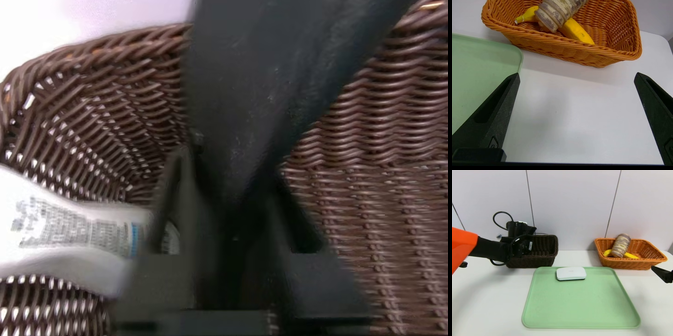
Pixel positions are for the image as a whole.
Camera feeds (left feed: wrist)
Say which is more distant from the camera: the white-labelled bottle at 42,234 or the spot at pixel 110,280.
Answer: spot at pixel 110,280
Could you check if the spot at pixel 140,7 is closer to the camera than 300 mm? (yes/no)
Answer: Yes
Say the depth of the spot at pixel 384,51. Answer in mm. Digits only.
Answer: 141
